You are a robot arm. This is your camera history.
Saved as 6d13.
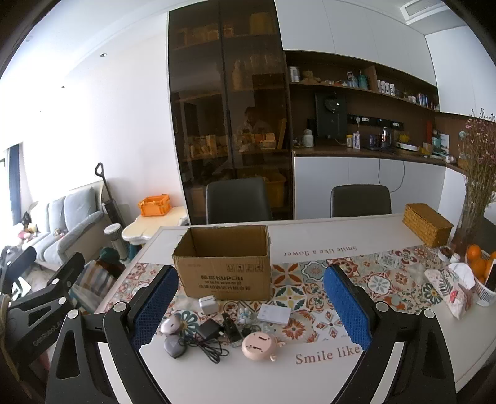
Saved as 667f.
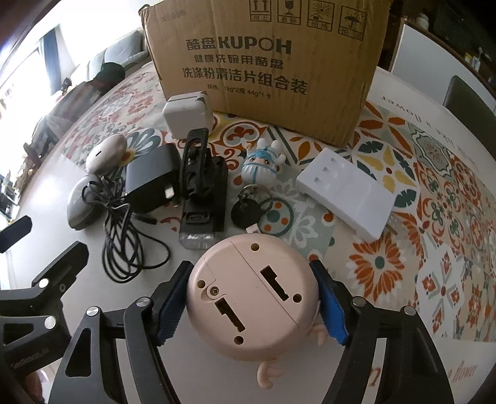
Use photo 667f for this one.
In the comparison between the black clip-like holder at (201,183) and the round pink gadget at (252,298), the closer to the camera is the round pink gadget.
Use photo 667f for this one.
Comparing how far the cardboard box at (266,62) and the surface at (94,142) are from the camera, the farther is the surface at (94,142).
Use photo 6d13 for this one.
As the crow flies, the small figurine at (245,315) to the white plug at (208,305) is 9.4 cm.
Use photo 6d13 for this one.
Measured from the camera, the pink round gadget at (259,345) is 31.7 cm away.
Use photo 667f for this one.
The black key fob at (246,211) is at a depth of 13.6 cm.
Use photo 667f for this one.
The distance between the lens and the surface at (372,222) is 11.5 cm.
